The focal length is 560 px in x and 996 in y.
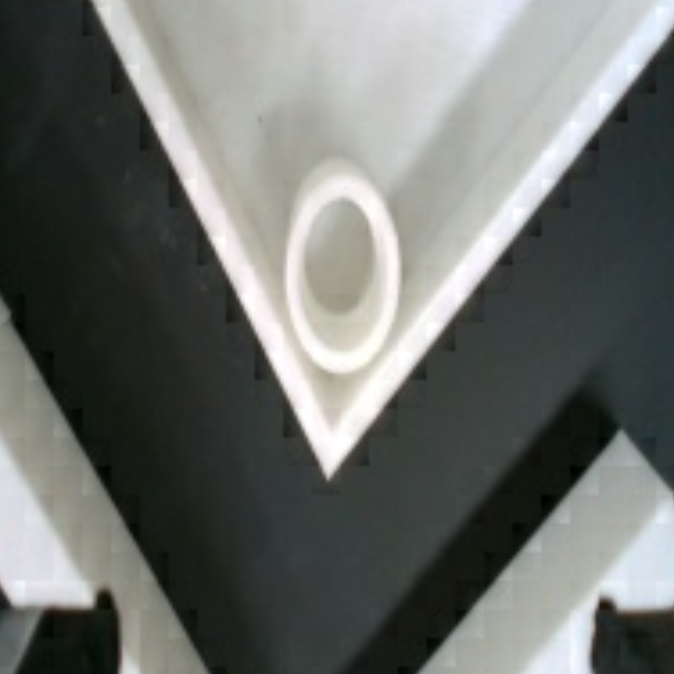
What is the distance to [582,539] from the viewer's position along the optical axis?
19.3 cm

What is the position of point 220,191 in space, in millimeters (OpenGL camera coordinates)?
(-33, 23, -161)

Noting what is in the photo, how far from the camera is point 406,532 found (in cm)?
20.2

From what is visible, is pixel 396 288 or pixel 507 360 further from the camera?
pixel 507 360

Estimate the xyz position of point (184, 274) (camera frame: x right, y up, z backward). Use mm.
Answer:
(-49, 11, -181)

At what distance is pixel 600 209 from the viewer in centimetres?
19.0

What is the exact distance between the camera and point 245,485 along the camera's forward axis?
0.194m

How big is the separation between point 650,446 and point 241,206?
5.93 inches

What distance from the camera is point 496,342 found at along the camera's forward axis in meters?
0.194

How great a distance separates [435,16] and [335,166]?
4.1cm

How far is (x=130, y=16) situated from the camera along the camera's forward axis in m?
0.151

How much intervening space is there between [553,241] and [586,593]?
64mm

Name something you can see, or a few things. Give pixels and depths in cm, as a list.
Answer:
- tray (449,77): 17.9 cm
- round socket (345,267): 18.3 cm

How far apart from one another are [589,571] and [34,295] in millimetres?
185

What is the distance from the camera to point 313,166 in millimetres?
179

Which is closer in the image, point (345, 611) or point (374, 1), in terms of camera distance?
point (374, 1)

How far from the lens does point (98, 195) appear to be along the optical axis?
0.174 metres
